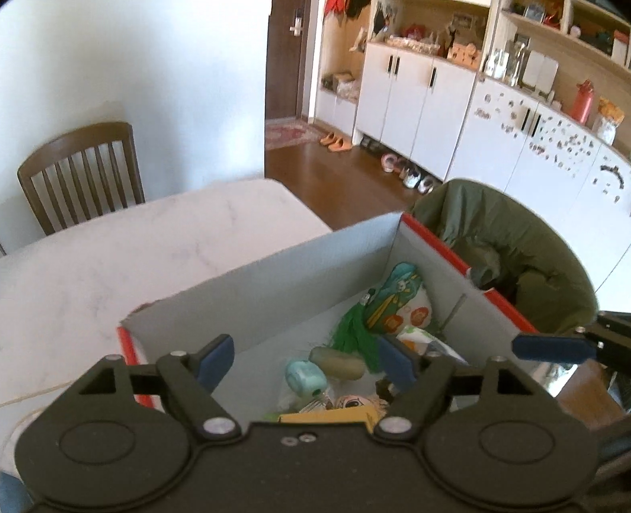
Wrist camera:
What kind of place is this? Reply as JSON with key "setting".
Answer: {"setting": "home interior"}
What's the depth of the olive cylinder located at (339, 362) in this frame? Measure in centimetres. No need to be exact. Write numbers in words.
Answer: twenty-five centimetres
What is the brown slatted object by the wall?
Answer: a wooden chair
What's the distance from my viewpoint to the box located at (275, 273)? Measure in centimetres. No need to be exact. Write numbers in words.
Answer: twenty-four centimetres
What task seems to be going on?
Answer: picking items from a box
